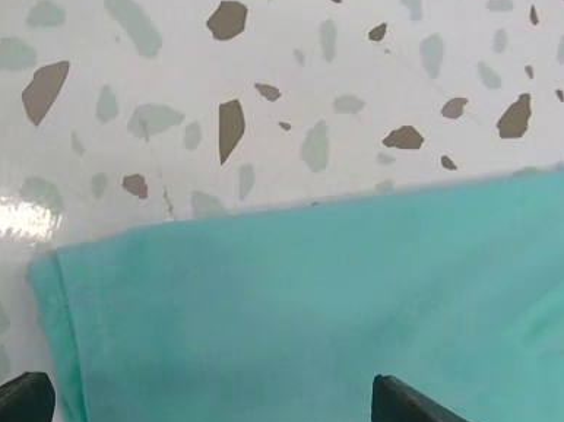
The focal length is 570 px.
Project the fingertip-to-cloth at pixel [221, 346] vector onto the approach axis: how long is it?
Approx. 6 cm.

